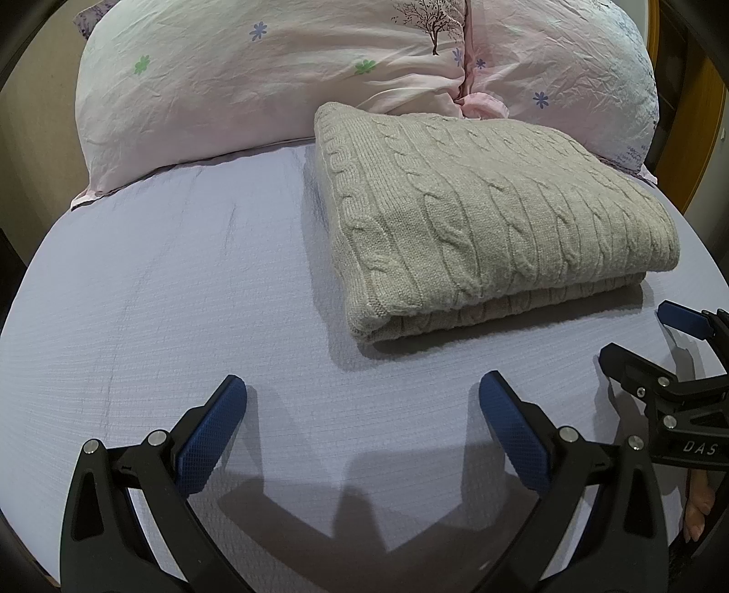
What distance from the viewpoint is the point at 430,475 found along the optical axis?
0.303 feet

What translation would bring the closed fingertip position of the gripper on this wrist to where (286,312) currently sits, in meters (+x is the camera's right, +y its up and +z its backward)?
(-0.035, 0.030, -0.002)

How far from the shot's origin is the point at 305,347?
12.3cm

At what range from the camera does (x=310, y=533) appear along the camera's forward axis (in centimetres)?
7.9

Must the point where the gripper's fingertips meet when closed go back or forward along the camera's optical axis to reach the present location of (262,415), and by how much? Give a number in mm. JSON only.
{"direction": "back", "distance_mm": 25}

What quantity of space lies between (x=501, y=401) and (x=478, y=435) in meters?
0.023

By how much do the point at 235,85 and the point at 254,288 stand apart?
8.68 inches

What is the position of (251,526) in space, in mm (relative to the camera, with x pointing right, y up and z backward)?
(-43, -88, -79)

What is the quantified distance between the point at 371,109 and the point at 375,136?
156 mm

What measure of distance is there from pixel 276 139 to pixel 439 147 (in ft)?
0.639

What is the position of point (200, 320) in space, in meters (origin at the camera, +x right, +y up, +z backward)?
(-0.082, -0.009, -0.129)

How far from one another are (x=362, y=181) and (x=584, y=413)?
153 millimetres

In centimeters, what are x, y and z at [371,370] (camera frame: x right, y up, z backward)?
(0.5, -2.9, -11.9)

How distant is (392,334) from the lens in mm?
116

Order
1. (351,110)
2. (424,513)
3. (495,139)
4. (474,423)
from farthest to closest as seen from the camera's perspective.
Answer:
(351,110)
(495,139)
(474,423)
(424,513)

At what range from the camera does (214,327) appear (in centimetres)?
12.7

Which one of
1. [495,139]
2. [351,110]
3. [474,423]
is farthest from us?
[351,110]

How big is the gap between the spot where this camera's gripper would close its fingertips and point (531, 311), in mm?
101

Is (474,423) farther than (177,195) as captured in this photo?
No

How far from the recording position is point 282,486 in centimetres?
9.0

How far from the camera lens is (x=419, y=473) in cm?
9.3

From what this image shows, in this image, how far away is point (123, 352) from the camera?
0.115m

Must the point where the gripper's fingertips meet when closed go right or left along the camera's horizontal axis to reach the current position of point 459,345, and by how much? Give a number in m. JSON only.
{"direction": "right", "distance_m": 0.047}

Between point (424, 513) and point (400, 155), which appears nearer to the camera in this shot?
point (424, 513)

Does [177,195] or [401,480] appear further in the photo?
[177,195]

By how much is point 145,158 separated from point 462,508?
406 mm

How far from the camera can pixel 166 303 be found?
0.442 feet
